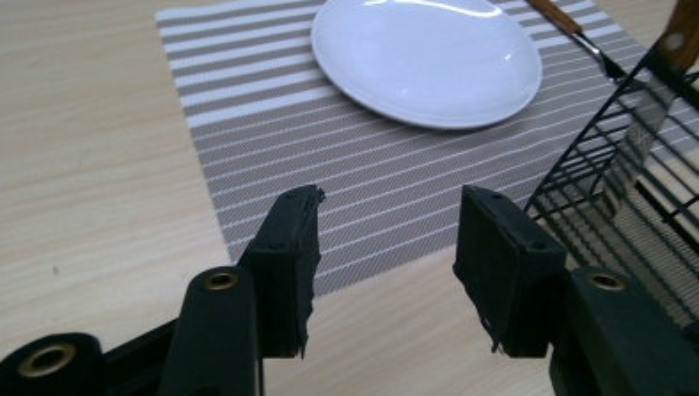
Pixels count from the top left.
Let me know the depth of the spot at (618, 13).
42 cm
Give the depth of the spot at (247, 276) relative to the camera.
7 cm
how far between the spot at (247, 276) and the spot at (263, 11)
36 cm
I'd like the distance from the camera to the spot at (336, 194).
26 cm
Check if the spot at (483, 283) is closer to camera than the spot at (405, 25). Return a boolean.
true
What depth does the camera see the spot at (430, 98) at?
31 cm
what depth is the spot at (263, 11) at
37 cm
